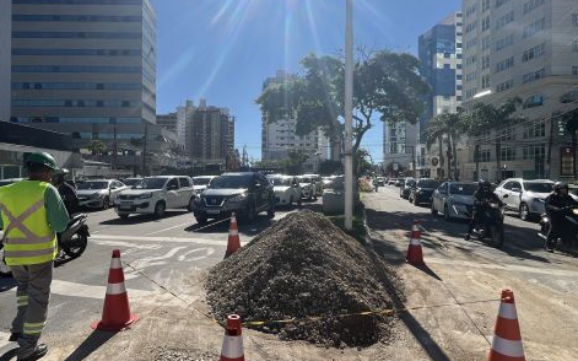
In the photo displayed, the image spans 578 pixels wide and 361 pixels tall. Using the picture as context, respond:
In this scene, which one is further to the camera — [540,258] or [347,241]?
[540,258]

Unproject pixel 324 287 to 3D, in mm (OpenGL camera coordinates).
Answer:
(402, -1248, -5235)

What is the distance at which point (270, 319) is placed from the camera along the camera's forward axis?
4917 mm

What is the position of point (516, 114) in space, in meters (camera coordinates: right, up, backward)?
(30.88, 9.02, -63.36)

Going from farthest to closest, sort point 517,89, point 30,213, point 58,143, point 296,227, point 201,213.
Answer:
1. point 517,89
2. point 58,143
3. point 201,213
4. point 296,227
5. point 30,213

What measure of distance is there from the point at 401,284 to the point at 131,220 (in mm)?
12362

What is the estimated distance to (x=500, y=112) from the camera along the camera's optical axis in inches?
2125

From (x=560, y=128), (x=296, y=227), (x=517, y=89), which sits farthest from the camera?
(x=517, y=89)

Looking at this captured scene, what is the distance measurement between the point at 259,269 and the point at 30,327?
2.69m

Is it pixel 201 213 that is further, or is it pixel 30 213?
pixel 201 213

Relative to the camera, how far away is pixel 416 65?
26.5m

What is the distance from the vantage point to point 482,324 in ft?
17.4

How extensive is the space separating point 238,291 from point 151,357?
1.80 m

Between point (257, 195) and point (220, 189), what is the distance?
136 cm

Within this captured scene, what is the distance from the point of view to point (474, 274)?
315 inches

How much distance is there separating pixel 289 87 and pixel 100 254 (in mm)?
19606

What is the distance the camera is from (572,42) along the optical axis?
56.0 m

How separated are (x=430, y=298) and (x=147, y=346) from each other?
3895mm

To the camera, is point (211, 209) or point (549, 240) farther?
point (211, 209)

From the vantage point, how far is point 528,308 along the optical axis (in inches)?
240

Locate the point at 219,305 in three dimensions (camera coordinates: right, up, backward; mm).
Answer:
(-868, -1528, -5426)

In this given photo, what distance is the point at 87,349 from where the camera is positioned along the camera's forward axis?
411 centimetres

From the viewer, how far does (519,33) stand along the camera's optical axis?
63.4 meters
